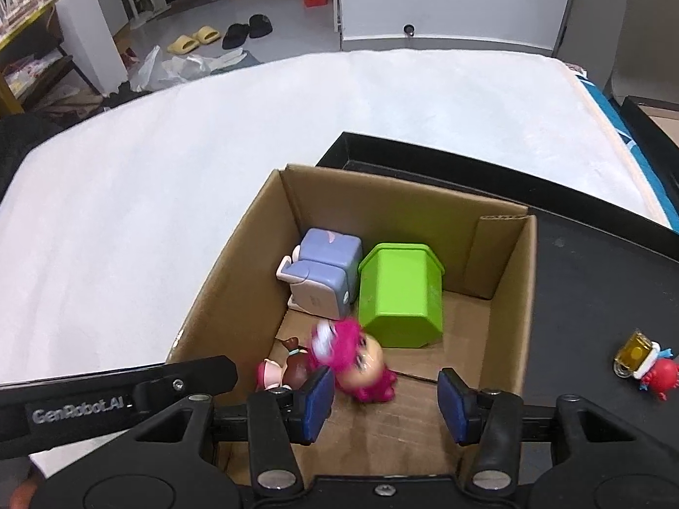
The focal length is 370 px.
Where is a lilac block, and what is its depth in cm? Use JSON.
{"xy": [326, 269], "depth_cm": 22.2}
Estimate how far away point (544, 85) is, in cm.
40.5
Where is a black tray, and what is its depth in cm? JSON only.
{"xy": [595, 267], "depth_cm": 27.8}
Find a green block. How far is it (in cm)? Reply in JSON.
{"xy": [402, 299], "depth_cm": 20.6}
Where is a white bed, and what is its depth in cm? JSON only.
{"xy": [154, 183], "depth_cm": 33.6}
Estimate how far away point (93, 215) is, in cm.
32.1
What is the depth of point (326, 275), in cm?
22.0
